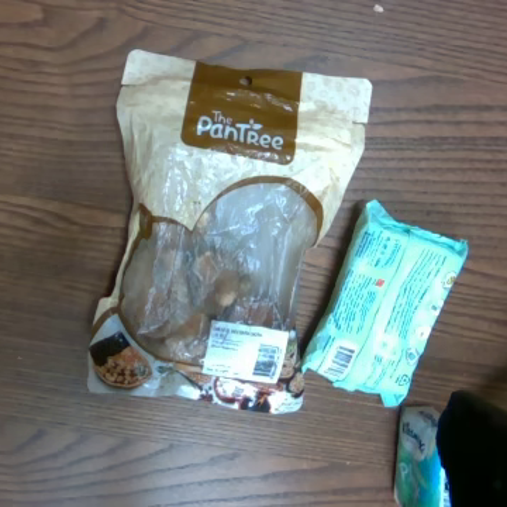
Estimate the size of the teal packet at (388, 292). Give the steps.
Real size ≈ 11.8 cm
Endpoints: (346, 389), (417, 227)
Size in the image = √((417 - 346)² + (389 - 227)²) = 177 px
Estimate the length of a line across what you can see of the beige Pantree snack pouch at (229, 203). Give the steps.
Real size ≈ 21.6 cm
Endpoints: (205, 398), (247, 70)
Size in the image = √((247 - 205)² + (398 - 70)²) = 331 px
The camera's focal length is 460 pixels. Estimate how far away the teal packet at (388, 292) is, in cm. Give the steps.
Depth = focal length · real size / size in the image = 460 · 11.8 / 177 = 30.7 cm
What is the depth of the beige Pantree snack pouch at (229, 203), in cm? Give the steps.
Depth = focal length · real size / size in the image = 460 · 21.6 / 331 = 30.0 cm
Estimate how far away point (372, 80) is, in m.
0.307
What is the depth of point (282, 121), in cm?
28.5
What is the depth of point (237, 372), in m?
0.293
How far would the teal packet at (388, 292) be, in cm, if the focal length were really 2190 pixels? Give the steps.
Depth = focal length · real size / size in the image = 2190 · 11.8 / 177 = 146.0 cm
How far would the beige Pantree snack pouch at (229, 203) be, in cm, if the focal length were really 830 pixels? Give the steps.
Depth = focal length · real size / size in the image = 830 · 21.6 / 331 = 54.2 cm
